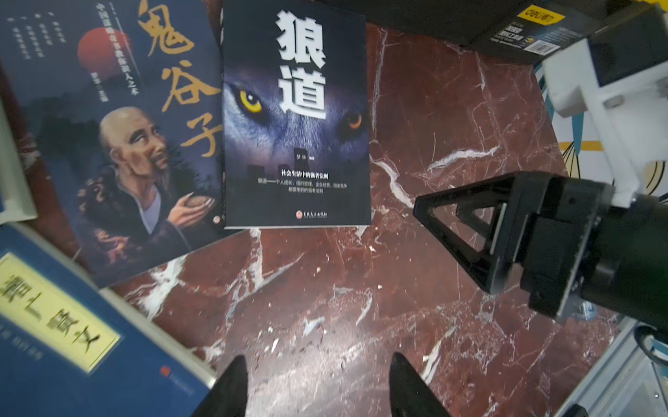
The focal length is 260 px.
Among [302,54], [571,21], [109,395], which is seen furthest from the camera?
[571,21]

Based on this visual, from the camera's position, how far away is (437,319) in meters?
0.322

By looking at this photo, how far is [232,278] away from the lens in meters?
0.235

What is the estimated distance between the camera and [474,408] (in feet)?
1.100

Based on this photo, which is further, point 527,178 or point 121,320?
point 121,320

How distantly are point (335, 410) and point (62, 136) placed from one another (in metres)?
0.324

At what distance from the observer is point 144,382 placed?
19.0cm

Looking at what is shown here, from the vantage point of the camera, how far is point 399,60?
0.326 m

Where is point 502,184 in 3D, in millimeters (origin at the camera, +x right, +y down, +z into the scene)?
(96, -13, 159)

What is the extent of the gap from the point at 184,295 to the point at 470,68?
0.425 meters

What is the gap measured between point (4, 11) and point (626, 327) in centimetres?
85.2

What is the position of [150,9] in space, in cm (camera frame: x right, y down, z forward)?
(-15.0, -15.2, 20.9)

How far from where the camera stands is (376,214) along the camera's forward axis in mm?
300

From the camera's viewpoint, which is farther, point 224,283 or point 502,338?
point 502,338

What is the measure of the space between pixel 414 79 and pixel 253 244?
26.5 centimetres

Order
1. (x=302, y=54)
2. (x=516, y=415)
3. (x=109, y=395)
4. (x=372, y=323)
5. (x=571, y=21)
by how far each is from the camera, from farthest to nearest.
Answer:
(x=516, y=415), (x=571, y=21), (x=372, y=323), (x=302, y=54), (x=109, y=395)

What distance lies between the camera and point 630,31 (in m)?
0.145

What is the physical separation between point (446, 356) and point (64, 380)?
36.4cm

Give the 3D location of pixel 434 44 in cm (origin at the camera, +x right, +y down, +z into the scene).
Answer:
(12.6, -19.4, 34.9)

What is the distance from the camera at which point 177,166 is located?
0.210 meters

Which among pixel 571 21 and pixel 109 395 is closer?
pixel 109 395

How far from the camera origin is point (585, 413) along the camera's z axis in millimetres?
402

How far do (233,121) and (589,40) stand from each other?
0.232 m
